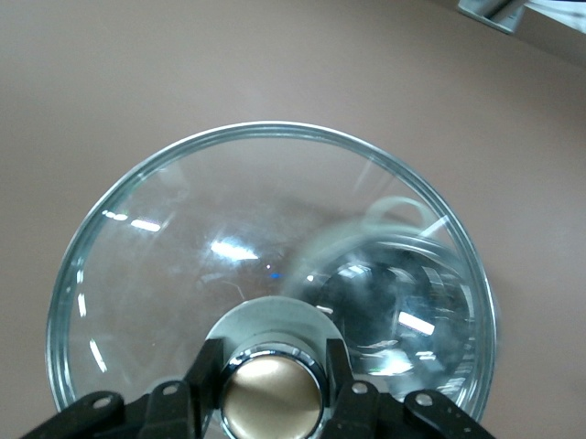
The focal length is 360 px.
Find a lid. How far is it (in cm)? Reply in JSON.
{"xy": [375, 256], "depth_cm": 22.4}
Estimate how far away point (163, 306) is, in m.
0.235
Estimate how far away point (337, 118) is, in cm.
48.1
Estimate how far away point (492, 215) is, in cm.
50.4
